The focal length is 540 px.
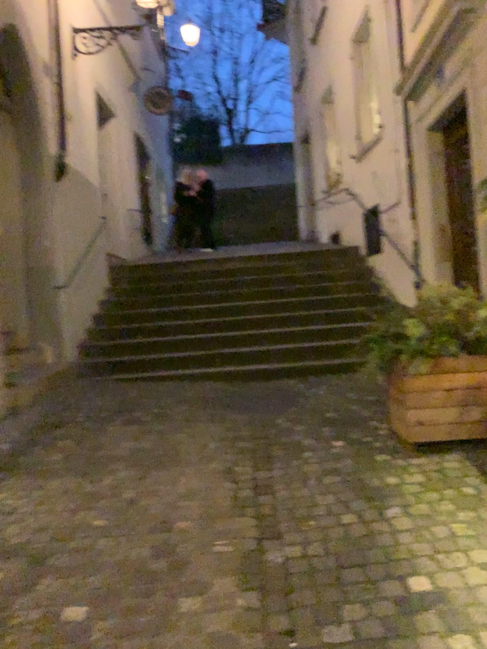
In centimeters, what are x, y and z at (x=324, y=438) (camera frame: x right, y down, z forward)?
(55, 81, 362)

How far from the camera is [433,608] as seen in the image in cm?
187

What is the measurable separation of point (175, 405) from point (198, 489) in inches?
64.5

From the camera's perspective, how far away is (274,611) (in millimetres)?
1989

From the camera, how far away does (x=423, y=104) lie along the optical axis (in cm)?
460

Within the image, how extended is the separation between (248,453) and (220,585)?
4.47 ft

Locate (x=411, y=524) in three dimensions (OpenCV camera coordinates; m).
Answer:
(0.75, 0.92, 2.40)

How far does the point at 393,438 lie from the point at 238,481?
1.03m

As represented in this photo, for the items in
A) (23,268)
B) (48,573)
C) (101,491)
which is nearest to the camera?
(48,573)

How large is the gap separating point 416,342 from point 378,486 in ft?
2.85

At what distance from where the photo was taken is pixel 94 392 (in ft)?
16.1

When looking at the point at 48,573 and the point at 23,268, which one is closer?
the point at 48,573

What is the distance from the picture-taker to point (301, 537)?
8.03 ft

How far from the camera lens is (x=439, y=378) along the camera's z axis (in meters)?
3.05

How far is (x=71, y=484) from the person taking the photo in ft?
10.4

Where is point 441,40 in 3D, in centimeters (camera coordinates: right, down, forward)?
(149, -207, 406)

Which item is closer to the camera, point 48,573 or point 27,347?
point 48,573

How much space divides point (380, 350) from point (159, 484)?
152cm

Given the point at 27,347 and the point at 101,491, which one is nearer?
the point at 101,491

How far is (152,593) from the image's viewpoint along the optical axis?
211cm

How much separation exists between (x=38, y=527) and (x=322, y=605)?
1.49 metres

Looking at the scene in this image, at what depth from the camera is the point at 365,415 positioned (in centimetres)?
397

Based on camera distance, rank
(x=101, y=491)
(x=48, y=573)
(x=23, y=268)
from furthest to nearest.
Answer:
(x=23, y=268) → (x=101, y=491) → (x=48, y=573)
